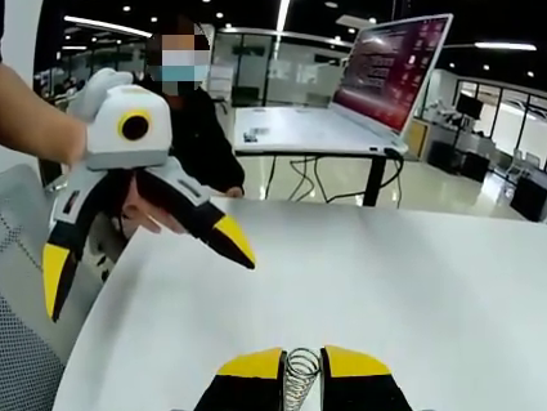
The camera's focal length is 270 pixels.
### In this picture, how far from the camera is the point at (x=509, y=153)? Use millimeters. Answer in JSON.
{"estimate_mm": 4014}

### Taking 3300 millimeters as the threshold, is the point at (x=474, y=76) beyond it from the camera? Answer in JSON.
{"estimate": true}

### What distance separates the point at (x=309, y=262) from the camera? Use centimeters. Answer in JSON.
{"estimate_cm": 35.8}

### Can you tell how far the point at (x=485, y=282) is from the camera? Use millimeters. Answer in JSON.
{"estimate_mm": 326}

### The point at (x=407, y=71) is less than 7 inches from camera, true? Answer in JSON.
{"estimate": false}

